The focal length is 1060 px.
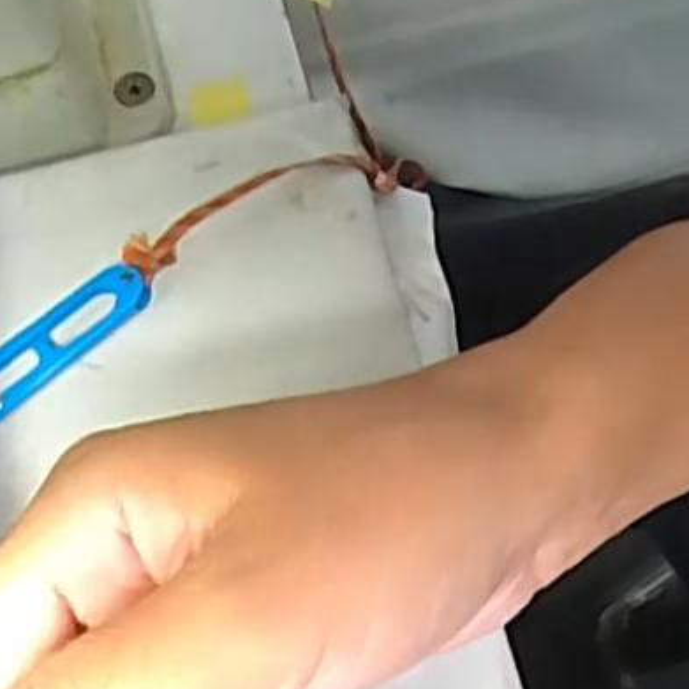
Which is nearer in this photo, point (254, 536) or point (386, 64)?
point (254, 536)

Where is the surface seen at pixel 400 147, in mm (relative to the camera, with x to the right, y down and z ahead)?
(42, -143, 779)

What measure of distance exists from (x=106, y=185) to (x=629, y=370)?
236 millimetres

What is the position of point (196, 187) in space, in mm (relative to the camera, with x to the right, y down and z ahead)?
(-51, -55, 383)

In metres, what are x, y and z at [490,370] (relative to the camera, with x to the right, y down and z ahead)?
(0.029, 0.005, 0.211)

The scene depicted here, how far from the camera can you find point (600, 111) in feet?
2.65

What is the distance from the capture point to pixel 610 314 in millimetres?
224

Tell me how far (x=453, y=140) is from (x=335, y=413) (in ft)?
2.00

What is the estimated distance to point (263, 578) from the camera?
0.17 meters

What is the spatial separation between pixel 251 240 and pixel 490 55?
1.289 feet

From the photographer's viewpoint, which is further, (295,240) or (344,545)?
(295,240)

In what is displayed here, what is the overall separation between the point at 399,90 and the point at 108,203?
0.38m

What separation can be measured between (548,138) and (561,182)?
0.213 ft

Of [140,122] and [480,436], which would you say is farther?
[140,122]

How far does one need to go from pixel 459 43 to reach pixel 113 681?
1.912 ft

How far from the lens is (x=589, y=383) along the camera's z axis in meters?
0.21

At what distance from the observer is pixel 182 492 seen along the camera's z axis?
0.19m

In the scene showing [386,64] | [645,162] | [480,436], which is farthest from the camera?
[645,162]

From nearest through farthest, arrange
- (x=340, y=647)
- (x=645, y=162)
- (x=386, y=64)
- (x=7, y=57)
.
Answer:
1. (x=340, y=647)
2. (x=7, y=57)
3. (x=386, y=64)
4. (x=645, y=162)

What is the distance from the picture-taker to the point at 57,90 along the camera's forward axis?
374 mm

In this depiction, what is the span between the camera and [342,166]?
382 millimetres

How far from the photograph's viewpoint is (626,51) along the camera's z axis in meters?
0.75

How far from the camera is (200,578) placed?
0.577ft
